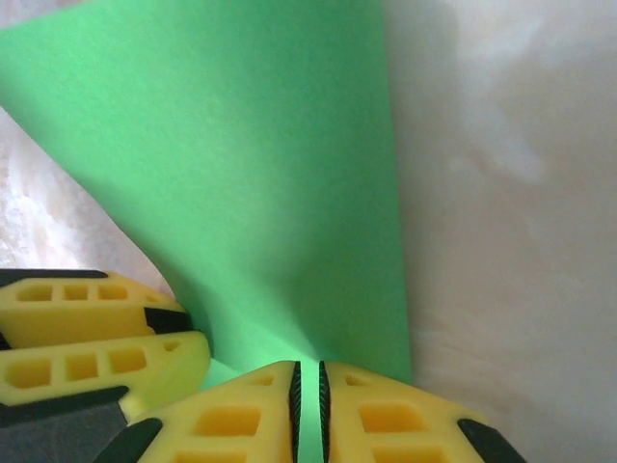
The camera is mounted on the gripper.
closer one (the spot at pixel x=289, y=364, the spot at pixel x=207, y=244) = The spot at pixel x=289, y=364.
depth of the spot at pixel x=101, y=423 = 94 millimeters.
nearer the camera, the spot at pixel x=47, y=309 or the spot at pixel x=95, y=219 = The spot at pixel x=47, y=309.
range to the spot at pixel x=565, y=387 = 69 millimeters.
